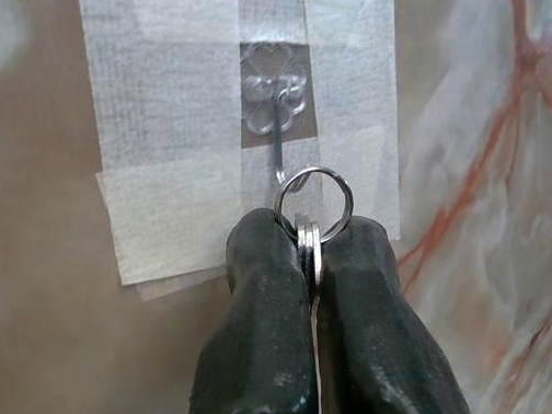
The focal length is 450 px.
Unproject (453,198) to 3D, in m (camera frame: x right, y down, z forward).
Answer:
(0.075, -0.003, 0.183)

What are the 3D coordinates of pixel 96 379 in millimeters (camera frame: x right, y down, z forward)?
(-46, 45, 112)

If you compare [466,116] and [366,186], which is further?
[466,116]

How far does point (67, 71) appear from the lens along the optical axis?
0.09 metres

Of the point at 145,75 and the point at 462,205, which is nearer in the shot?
the point at 145,75

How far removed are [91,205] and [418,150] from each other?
0.11m

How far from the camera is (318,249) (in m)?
0.10

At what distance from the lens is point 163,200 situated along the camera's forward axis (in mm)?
110

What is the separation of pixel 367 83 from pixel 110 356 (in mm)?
108

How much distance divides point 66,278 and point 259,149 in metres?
0.06

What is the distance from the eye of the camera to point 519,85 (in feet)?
0.62

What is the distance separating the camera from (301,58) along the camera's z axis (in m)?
0.12

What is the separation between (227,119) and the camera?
11.4 centimetres

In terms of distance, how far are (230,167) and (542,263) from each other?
0.22 meters

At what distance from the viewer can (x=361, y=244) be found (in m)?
0.09

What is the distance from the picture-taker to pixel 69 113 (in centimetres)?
9.4

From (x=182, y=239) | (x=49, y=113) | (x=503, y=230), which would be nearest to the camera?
(x=49, y=113)

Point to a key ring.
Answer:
(313, 205)
